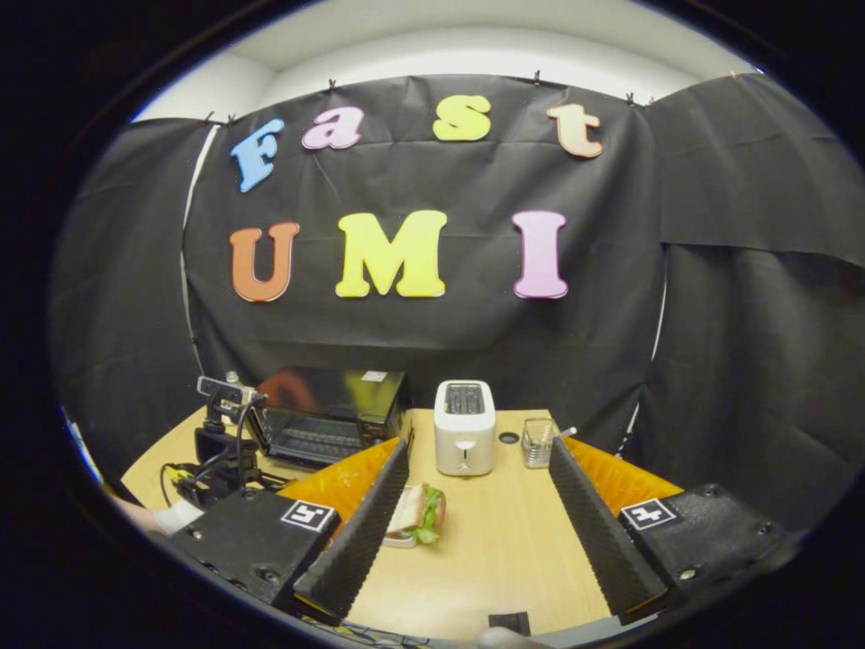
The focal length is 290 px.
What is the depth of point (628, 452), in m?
0.886
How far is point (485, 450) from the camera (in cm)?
50.4
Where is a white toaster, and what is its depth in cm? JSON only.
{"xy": [462, 406], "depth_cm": 54.8}
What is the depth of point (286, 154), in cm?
71.1
